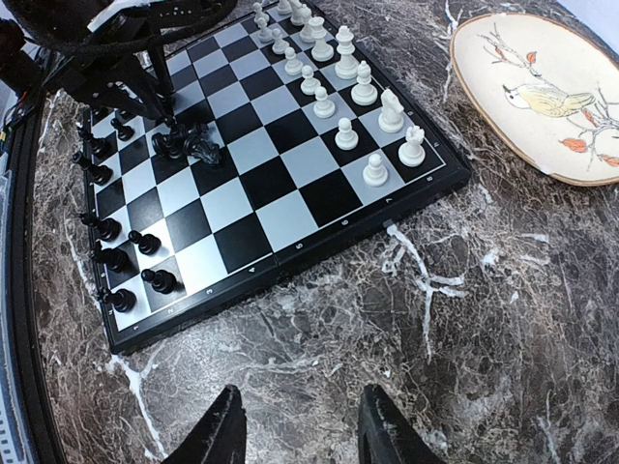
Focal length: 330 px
the round beige plate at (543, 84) from gripper fingertips = 306 mm
tool tip to the chessboard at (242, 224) along axis = 136 mm
the chessboard side-to-side offset from the gripper axis = Left: 39 mm
